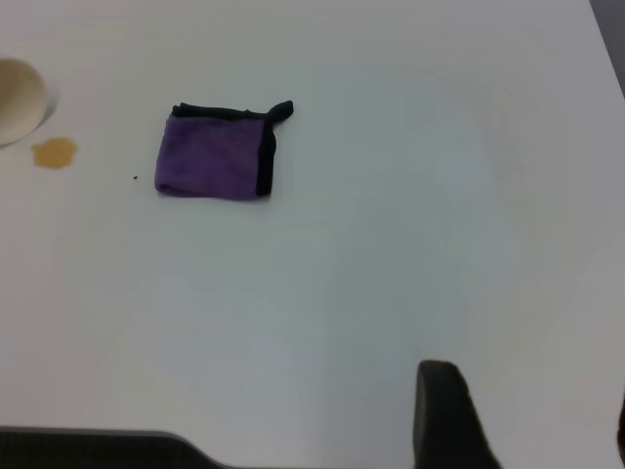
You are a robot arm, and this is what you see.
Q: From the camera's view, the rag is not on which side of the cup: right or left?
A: Left.
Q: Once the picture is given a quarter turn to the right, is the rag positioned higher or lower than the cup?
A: Lower.
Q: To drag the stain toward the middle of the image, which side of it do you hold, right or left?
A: Right.
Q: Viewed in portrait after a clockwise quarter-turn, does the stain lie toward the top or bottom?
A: Top.
